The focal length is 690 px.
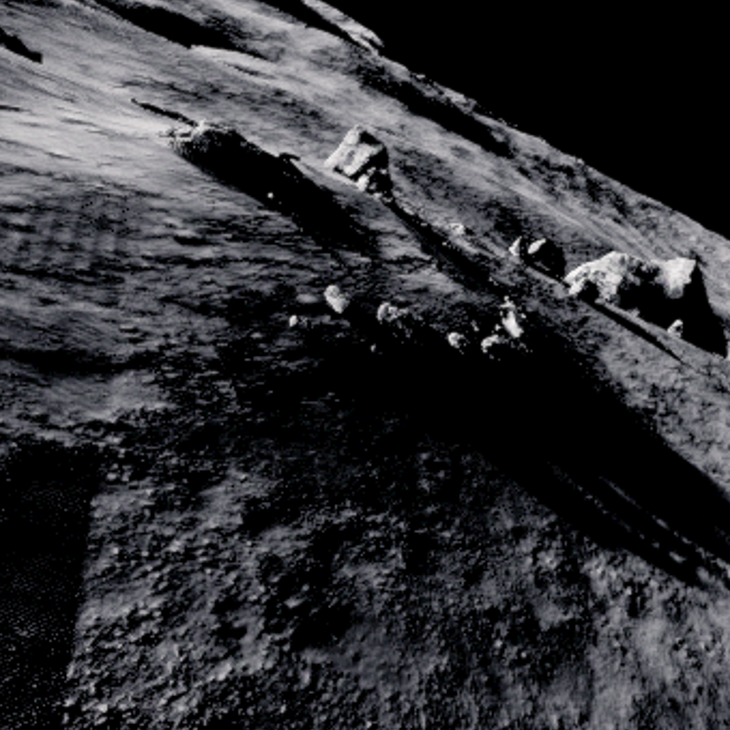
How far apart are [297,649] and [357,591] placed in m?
1.72

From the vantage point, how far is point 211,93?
238ft

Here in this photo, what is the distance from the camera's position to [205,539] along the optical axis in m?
9.26

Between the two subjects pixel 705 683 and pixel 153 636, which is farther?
pixel 705 683

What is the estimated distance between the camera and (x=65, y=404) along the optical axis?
10.2 meters

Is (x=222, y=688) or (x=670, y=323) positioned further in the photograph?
(x=670, y=323)

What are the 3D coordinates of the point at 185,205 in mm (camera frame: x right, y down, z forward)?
(-4592, -4201, 18211)

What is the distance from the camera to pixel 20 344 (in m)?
10.8

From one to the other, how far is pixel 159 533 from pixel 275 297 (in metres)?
8.53

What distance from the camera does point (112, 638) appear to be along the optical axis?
23.8 ft

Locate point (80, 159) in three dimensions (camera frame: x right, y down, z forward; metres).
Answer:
(-7.02, -5.15, 17.63)

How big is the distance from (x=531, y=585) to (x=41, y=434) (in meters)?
8.64

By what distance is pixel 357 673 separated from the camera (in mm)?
8577

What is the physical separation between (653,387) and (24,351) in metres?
26.7

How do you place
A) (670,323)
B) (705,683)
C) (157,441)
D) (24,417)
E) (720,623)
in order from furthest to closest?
1. (670,323)
2. (720,623)
3. (705,683)
4. (157,441)
5. (24,417)

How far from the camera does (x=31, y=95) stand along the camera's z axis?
21.3 metres

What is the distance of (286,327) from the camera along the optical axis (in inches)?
623

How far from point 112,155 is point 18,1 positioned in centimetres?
6276

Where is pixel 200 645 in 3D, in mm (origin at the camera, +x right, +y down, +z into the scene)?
(-1725, 2993, 7718)

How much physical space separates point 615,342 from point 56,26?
60891 millimetres

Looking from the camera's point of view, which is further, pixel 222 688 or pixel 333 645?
pixel 333 645

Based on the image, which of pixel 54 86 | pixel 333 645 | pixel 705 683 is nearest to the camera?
pixel 333 645

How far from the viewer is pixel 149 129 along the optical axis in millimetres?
23441
